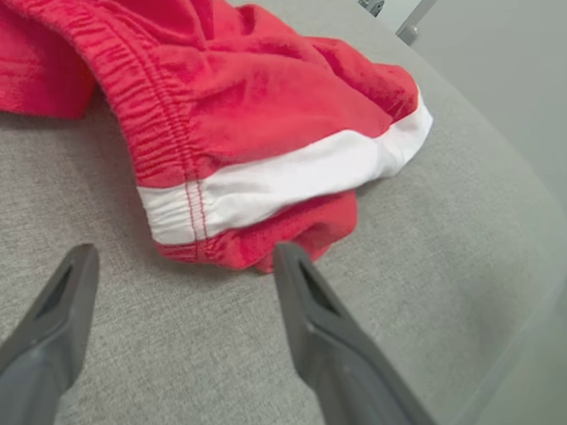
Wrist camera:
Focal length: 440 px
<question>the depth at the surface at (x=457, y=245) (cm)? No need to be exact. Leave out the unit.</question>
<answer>31</answer>
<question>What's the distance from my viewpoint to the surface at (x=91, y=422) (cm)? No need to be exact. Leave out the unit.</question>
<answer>12</answer>
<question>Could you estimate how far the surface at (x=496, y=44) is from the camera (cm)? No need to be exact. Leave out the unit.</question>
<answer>106</answer>
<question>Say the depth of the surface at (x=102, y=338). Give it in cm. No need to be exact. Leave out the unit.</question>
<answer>13</answer>
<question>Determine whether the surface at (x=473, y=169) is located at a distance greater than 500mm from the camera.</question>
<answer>No.</answer>
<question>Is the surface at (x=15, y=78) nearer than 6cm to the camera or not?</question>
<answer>No.</answer>
